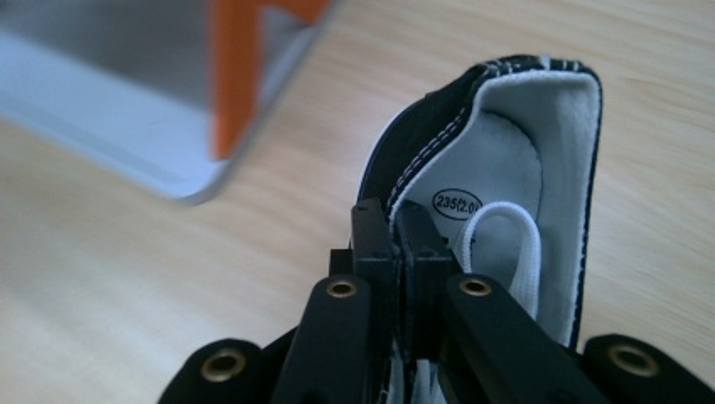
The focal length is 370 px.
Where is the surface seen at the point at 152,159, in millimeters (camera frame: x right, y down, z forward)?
(-122, -26, 218)

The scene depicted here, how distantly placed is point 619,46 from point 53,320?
370 mm

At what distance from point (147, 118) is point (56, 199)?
0.075 m

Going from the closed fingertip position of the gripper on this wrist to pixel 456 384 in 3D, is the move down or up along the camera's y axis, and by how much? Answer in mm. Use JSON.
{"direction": "down", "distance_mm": 27}

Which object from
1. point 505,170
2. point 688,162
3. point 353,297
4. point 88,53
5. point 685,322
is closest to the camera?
point 353,297

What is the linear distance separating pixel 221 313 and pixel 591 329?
18.7 cm

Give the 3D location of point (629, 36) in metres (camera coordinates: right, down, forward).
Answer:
(0.172, -0.104, 0.229)

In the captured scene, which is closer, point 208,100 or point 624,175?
point 624,175

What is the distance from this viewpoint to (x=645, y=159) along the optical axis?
0.666 feet

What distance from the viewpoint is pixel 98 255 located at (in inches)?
8.28

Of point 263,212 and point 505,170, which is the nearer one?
point 505,170

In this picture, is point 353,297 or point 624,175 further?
point 624,175

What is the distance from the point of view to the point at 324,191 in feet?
0.696

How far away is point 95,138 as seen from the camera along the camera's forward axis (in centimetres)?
23.2

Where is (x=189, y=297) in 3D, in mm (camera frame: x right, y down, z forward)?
(-91, 52, 198)

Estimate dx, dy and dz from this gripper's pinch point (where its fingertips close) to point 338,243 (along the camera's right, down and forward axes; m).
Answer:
(-0.019, 0.016, 0.089)

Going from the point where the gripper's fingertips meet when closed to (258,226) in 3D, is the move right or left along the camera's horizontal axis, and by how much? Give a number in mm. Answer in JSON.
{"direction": "left", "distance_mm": 64}

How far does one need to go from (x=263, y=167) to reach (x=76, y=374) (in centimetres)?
14.6

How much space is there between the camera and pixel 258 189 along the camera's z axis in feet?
0.708

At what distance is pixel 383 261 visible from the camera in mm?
75

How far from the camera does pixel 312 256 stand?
0.657ft

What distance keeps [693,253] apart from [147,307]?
0.287 m

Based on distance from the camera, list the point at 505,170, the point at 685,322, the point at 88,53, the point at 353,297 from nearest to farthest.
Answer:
1. the point at 353,297
2. the point at 505,170
3. the point at 685,322
4. the point at 88,53

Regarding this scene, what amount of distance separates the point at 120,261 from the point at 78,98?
11.7 cm

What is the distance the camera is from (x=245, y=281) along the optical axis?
199mm

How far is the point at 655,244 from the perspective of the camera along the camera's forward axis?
0.616ft

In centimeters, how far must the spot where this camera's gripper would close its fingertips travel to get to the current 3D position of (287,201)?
11.1
